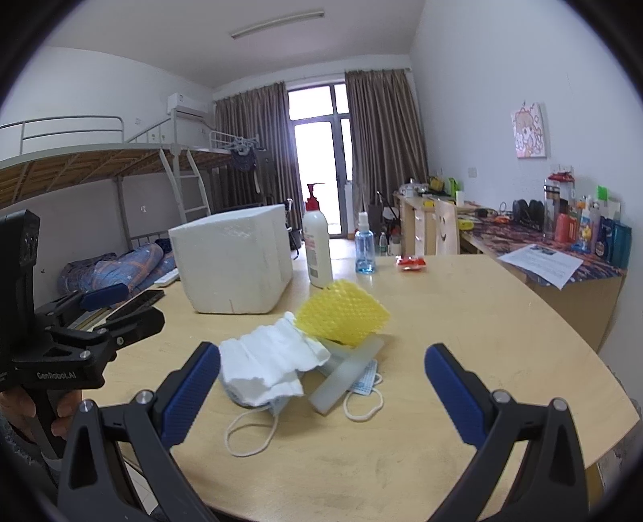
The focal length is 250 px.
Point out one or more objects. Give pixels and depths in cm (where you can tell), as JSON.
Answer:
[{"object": "yellow foam net", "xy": [344, 317]}, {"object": "pale translucent strip", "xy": [346, 378], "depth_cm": 22.4}, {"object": "white foam box", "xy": [237, 265], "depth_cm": 36.6}, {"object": "folded white cloth", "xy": [269, 361], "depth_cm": 20.4}]

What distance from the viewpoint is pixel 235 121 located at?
11.123 feet

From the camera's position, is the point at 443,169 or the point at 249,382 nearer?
the point at 249,382

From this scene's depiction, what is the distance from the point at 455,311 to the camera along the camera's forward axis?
33.7 centimetres

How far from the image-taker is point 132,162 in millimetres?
1580

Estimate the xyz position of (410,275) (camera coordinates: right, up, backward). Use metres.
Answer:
(0.183, -0.003, -0.490)

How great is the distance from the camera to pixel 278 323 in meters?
0.29

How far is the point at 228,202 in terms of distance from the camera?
3926mm

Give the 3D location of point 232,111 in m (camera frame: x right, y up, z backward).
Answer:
(-1.534, 2.769, -3.332)

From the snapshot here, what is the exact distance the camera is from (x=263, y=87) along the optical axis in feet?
10.23

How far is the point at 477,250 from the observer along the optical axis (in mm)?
808

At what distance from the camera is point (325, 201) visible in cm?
386.4

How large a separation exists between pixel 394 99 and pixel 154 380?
4.05 meters

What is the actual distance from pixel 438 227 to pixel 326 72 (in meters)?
3.53

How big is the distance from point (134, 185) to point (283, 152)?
2.26 meters

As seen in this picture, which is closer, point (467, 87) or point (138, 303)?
point (138, 303)

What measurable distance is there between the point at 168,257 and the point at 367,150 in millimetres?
2987
